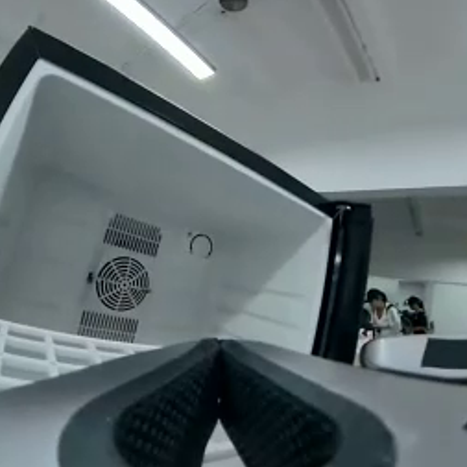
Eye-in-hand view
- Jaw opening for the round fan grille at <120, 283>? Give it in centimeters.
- 7.9 centimeters
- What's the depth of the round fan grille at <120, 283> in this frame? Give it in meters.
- 0.399 meters
